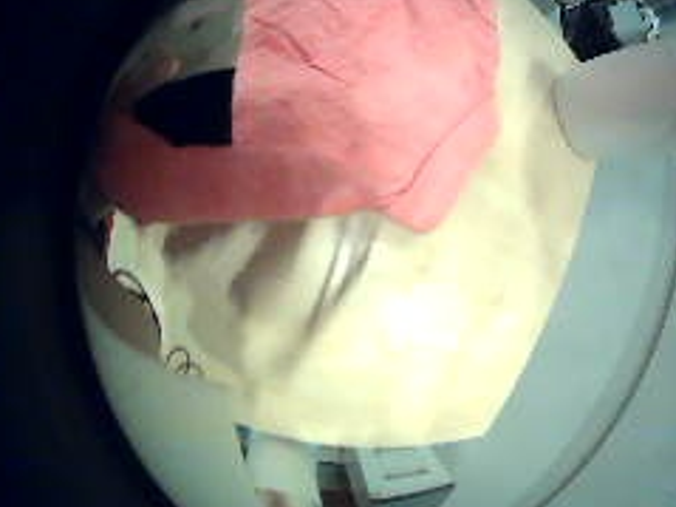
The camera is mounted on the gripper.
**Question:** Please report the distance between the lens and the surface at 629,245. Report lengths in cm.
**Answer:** 21.7 centimetres

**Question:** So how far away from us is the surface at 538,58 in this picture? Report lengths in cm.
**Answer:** 14.0 centimetres

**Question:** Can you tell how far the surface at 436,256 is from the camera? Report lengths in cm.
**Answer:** 20.0 centimetres

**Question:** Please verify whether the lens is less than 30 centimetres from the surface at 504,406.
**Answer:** nope

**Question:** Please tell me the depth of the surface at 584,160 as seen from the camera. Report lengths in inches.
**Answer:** 6.3 inches

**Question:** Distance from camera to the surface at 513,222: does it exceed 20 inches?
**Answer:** nope

